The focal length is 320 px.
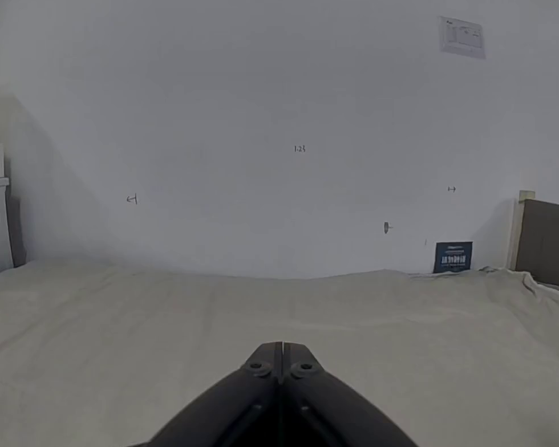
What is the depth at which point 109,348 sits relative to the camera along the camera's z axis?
61.1 cm

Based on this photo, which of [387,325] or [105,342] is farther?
[387,325]

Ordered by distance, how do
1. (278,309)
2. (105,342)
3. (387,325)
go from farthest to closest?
(278,309)
(387,325)
(105,342)

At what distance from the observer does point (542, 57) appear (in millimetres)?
1032

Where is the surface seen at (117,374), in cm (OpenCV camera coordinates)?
(-30.9, 29.3, 52.8)

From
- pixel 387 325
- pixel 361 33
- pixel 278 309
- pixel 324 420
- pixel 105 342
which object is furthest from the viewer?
pixel 361 33

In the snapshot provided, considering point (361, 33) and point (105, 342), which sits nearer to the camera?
point (105, 342)

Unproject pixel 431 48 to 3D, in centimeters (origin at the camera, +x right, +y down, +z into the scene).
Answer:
(60.0, -68.2, 105.6)

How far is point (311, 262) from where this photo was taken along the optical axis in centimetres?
121.1

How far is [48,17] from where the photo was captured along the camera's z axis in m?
1.025

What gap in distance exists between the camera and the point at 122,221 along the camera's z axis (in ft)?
3.916

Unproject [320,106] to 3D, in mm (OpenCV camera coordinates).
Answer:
(147, -423, 1109)

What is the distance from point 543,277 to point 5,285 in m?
1.858

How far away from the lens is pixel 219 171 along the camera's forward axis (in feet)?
3.790

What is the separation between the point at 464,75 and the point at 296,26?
69.9cm

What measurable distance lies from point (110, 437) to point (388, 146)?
1.174m

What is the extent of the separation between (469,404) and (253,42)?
124.2cm

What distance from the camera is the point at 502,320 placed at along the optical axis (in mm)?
713

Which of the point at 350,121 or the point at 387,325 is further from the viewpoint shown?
the point at 350,121

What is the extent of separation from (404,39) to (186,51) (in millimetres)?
842

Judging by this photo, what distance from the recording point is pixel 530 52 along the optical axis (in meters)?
1.032

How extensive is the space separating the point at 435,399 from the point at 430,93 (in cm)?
106.6

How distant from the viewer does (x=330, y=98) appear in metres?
1.104
